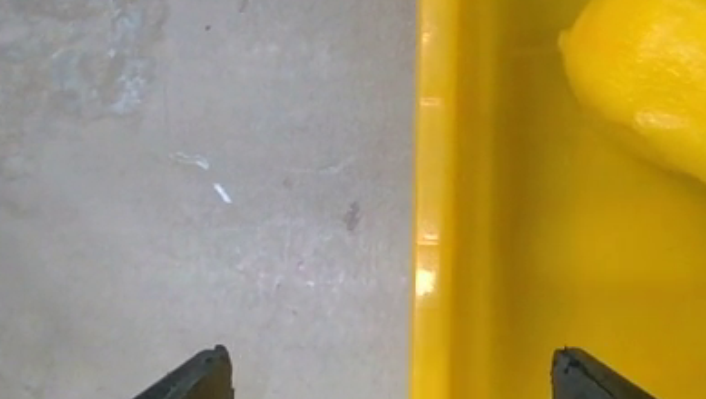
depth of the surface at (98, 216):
323 mm.
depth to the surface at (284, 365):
297 mm.
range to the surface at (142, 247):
317 mm.
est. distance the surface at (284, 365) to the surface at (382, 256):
56 mm.
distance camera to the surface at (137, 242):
318 mm.
